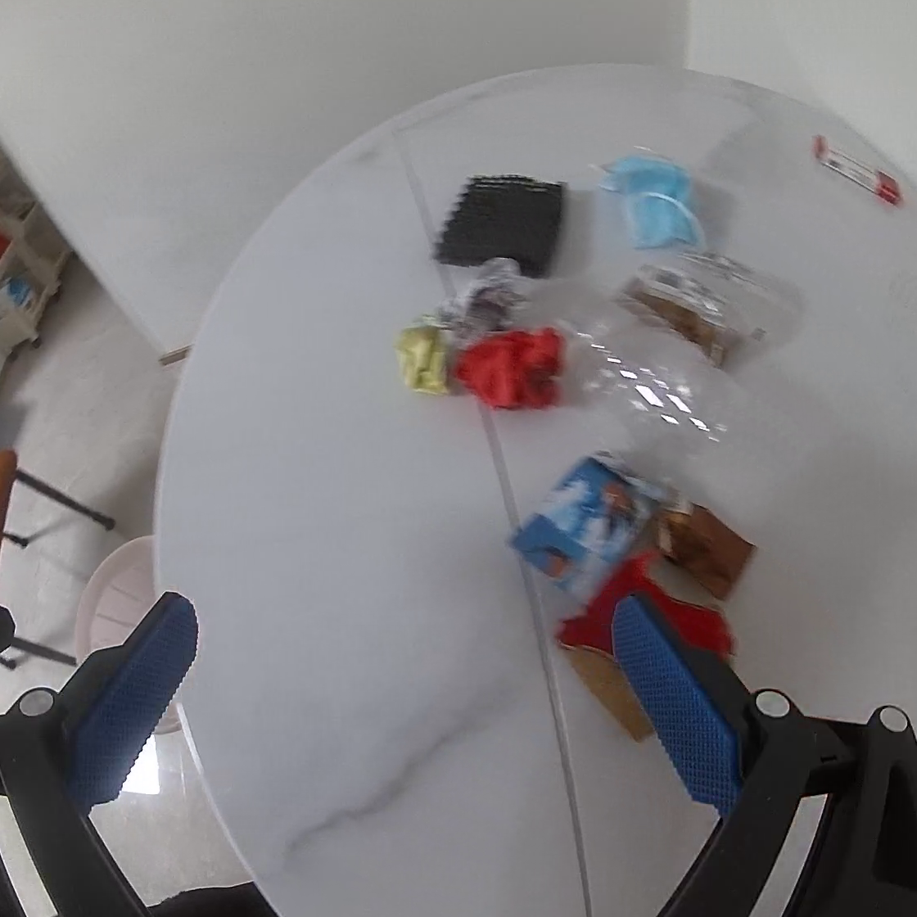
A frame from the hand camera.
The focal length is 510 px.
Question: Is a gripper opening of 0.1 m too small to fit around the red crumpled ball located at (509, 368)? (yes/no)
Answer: no

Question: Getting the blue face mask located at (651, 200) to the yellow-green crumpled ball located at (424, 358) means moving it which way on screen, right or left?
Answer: left

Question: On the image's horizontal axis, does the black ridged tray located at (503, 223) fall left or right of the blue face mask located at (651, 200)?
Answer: left

